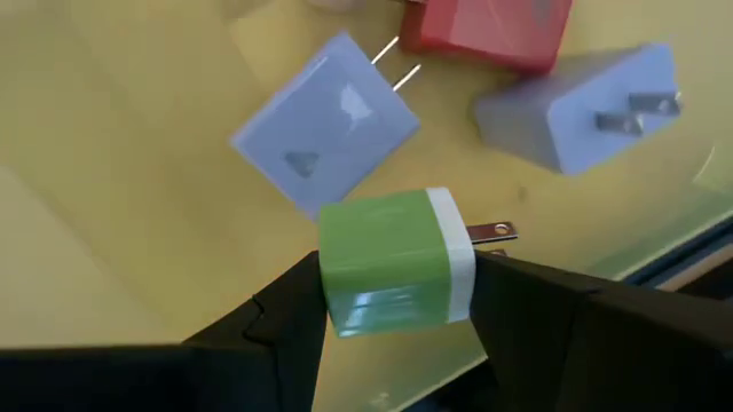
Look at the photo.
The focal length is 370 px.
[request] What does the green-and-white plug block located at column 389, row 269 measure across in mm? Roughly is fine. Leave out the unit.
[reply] 38
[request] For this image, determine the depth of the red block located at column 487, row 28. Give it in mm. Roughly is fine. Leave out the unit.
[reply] 132
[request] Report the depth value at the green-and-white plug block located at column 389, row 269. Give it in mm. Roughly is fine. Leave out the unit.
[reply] 90
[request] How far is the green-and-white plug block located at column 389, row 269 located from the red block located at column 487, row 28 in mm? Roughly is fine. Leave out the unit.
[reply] 96
